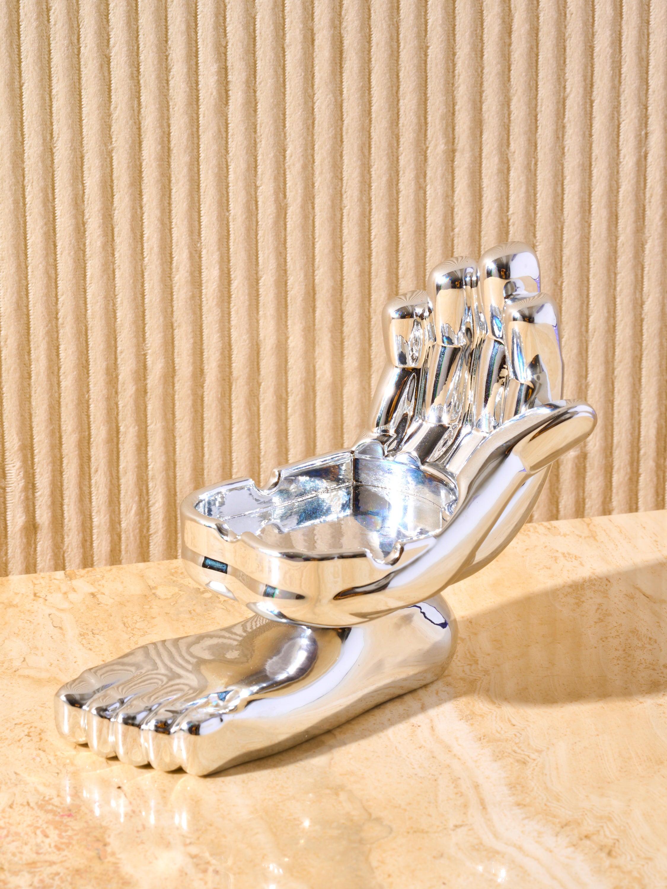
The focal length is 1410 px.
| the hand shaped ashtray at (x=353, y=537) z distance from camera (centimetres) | 49.7 |
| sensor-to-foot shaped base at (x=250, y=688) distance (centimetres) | 44.7 |
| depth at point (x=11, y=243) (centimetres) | 62.7 |
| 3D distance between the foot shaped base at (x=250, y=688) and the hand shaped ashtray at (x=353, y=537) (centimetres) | 7.5 |
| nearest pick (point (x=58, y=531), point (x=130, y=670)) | point (x=130, y=670) |
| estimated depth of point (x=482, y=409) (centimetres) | 51.5 |
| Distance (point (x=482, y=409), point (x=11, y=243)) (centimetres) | 23.9 |
